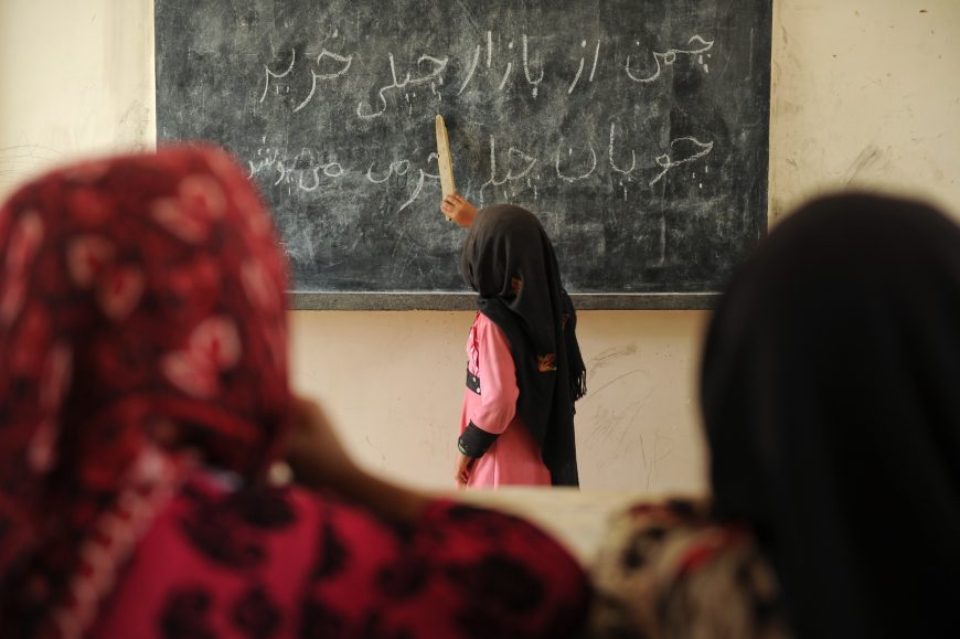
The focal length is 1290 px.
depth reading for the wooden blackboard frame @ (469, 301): 13.2 ft
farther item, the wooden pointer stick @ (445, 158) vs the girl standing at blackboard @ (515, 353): the wooden pointer stick
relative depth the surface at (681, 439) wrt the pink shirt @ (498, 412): 3.0 ft
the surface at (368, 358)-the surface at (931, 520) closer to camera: the surface at (931, 520)
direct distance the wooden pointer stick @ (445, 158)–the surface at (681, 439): 3.8 ft
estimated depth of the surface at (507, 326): 10.6 ft
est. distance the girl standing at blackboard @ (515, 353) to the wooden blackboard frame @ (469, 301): 2.6 ft
